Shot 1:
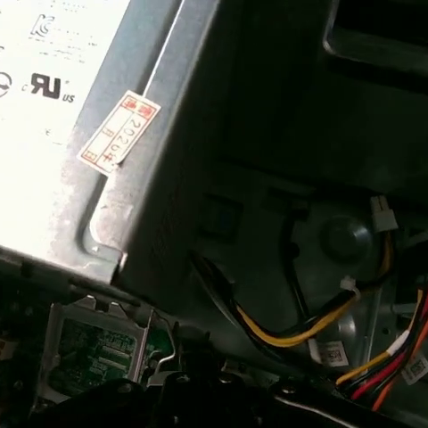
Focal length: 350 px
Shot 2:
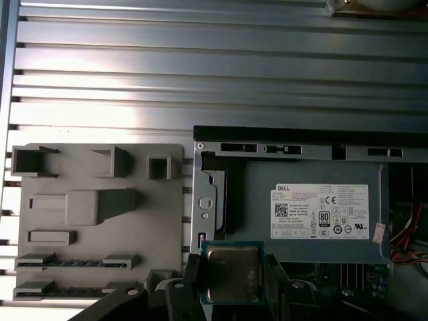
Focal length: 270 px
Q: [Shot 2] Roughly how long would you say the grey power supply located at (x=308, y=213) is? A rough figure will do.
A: 11 centimetres
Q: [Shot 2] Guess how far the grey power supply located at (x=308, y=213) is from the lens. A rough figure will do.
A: 21 centimetres
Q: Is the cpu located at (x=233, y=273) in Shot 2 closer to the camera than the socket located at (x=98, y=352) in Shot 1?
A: Yes
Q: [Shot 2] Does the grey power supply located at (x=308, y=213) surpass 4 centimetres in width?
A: Yes
